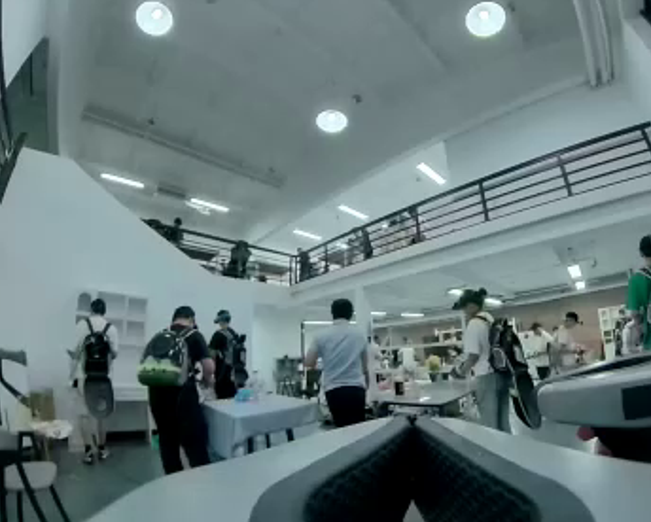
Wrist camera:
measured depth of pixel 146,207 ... 9.2 m
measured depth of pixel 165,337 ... 2.2 m
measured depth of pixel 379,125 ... 6.4 m
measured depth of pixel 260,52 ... 4.8 m
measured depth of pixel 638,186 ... 2.2 m
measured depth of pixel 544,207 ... 3.2 m
